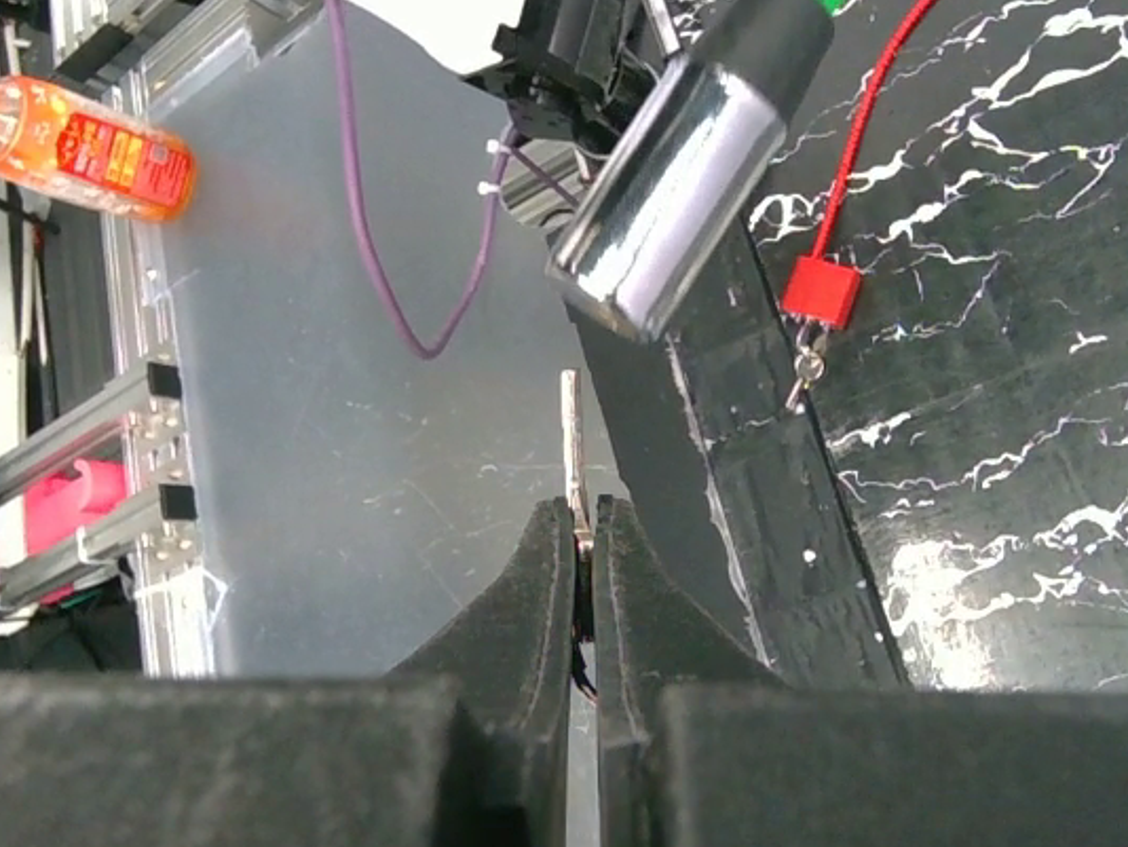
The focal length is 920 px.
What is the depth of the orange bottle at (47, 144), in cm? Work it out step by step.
Actual span ~ 8.0 cm
Opposite edges: (29, 187), (70, 92)
Span in the image = sqrt((70 - 29)**2 + (187 - 92)**2) = 103 px
Depth = focal length * actual span / span in the image = 920 * 8.0 / 103 = 71.5 cm
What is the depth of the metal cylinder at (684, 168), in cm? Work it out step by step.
Actual span ~ 4.1 cm
Opposite edges: (591, 313), (742, 81)
Span in the image = sqrt((742 - 591)**2 + (313 - 81)**2) = 277 px
Depth = focal length * actual span / span in the image = 920 * 4.1 / 277 = 13.6 cm
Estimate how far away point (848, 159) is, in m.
0.49
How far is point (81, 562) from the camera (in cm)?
77.9
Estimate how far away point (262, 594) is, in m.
0.69
